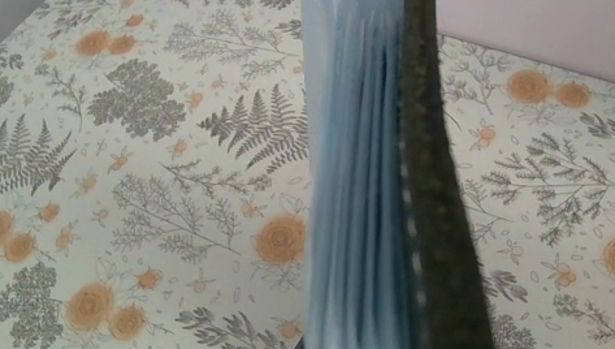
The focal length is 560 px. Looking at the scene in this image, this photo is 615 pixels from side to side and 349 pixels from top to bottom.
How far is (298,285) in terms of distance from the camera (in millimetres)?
460

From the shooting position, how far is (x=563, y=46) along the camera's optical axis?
1.580 ft

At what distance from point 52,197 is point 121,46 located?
195 mm

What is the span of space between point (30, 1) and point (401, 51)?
81.9 cm

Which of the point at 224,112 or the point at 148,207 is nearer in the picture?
the point at 148,207

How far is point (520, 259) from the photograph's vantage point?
42.3 centimetres

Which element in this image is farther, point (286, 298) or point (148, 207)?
point (148, 207)

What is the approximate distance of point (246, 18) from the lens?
63.7 cm

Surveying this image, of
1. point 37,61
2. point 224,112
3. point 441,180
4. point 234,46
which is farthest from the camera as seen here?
point 37,61

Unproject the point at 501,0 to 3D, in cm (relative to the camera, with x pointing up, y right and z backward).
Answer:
(15.6, 17.4, -47.8)

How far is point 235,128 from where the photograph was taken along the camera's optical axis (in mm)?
560

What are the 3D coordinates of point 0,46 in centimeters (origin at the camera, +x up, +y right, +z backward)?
(15.7, -37.0, -71.3)

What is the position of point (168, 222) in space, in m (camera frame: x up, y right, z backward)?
(-0.042, -0.124, -0.524)

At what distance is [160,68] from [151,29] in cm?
6.8

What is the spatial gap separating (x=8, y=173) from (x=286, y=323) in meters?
0.35

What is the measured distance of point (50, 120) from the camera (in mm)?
627

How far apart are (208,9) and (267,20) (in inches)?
3.10

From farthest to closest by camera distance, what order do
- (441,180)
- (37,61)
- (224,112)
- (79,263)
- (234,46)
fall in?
(37,61)
(234,46)
(224,112)
(79,263)
(441,180)

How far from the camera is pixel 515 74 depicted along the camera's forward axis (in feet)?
1.67

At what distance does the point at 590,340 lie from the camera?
382 mm

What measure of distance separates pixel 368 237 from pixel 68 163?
1.903ft

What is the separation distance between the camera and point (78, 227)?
1.789 ft
